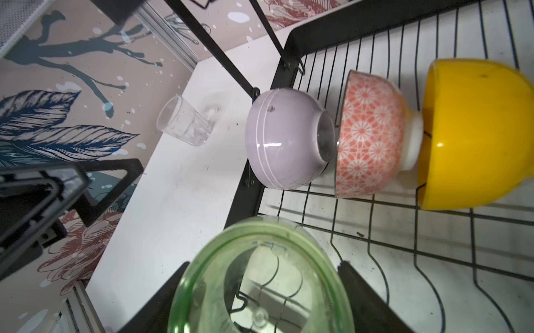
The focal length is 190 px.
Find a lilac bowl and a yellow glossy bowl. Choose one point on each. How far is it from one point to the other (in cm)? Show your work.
Lilac bowl: pixel (290, 139), depth ≈ 17.7 cm
Yellow glossy bowl: pixel (477, 154), depth ≈ 10.6 cm
Difference across the image ≈ 9.9 cm
Depth difference = 17.7 − 10.6 = 7.1 cm
Distance = √(difference across the image² + depth difference²) = √(9.9² + 7.1²) = 12.2 cm
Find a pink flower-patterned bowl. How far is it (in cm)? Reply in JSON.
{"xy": [381, 130], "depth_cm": 13.3}
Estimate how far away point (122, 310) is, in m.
0.366
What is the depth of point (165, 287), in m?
0.075
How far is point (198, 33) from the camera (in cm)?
16.8
